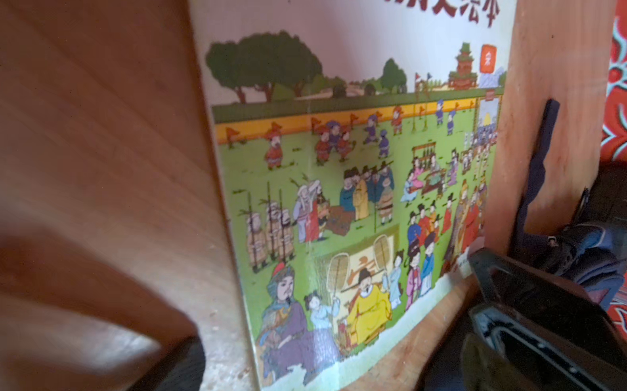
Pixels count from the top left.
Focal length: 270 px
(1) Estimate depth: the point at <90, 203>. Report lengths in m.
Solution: 0.073 metres
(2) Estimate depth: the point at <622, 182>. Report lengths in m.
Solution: 0.418 metres
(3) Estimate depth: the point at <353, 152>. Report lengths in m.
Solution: 0.115 metres
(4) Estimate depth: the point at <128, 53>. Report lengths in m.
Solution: 0.069 metres
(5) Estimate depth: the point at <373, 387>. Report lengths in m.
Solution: 0.177 metres
